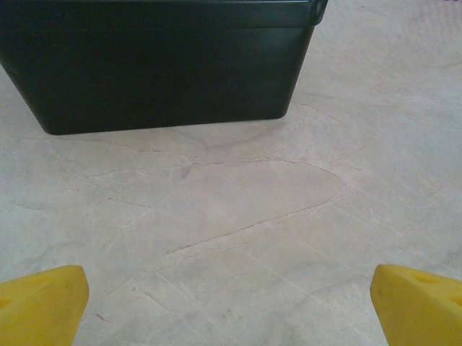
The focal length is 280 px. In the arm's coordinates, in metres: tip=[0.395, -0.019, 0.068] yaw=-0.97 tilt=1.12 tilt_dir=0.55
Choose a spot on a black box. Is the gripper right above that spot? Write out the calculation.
Black box: pixel (94, 65)
Spot straight below the gripper: (218, 314)
Offset right in the picture ≈ -0.072 m
Offset up in the picture ≈ 0.110 m
Picture right, in the arm's axes = (cos(yaw), sin(yaw)) = (cos(-0.97), sin(-0.97)) = (0.565, -0.825)
Picture up, in the arm's axes = (-sin(yaw), cos(yaw)) = (0.825, 0.565)
Move = offset right * picture right + offset up * picture up = -0.072 * (0.565, -0.825) + 0.110 * (0.825, 0.565) = (0.050, 0.122) m
Target = tip + move = (0.395, -0.019) + (0.050, 0.122) = (0.445, 0.103) m
Length of the move = sqrt(0.050^2 + 0.122^2) = 0.132 m
Lined up (within 0.02 m)? 0.132 >= 0.02, so no
